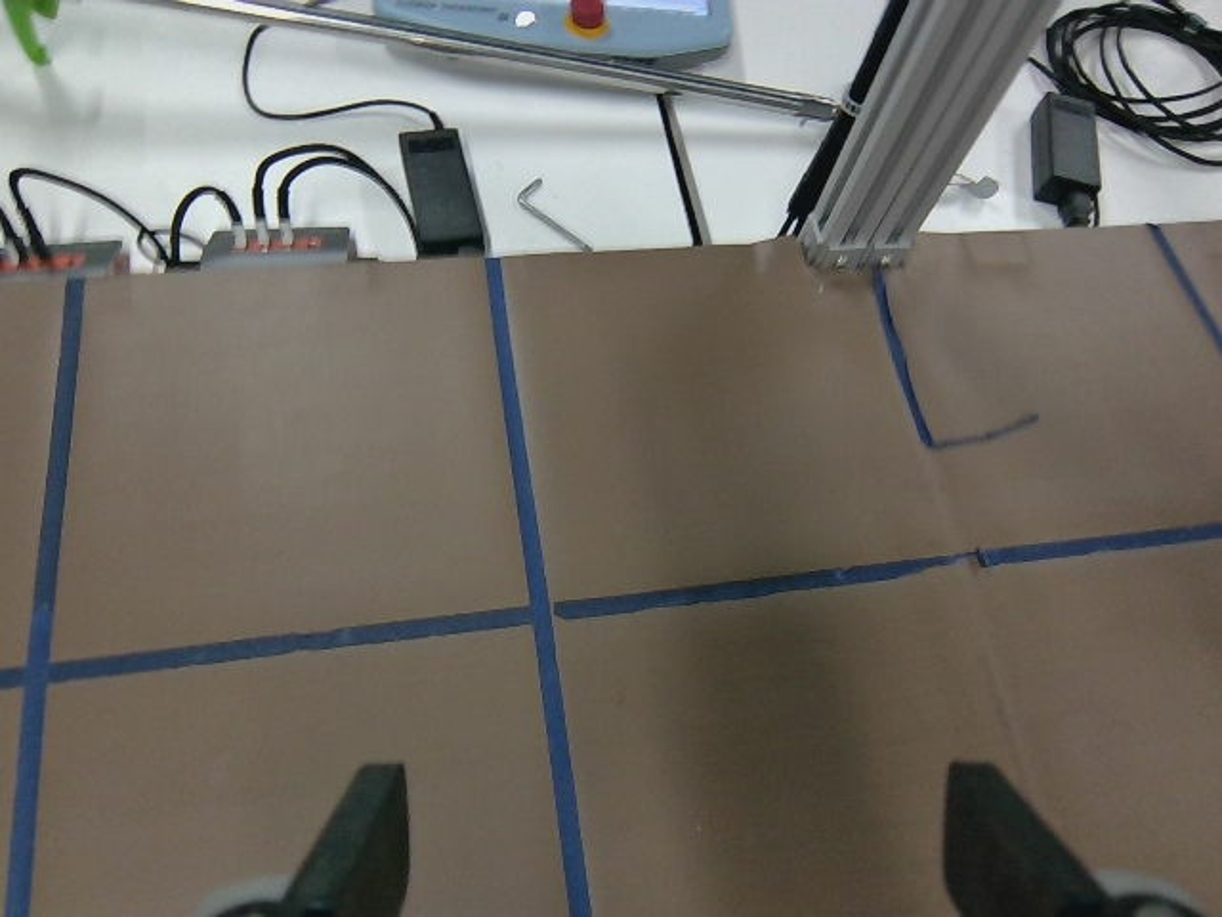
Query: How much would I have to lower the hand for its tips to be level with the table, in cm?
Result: 28.5
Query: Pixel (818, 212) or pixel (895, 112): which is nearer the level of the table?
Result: pixel (818, 212)
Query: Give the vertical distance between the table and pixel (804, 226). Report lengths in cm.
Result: 1.9
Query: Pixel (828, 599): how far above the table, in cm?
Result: 0.0
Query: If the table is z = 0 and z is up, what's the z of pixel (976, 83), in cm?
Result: 15.4
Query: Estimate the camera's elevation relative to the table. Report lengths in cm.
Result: 45.2
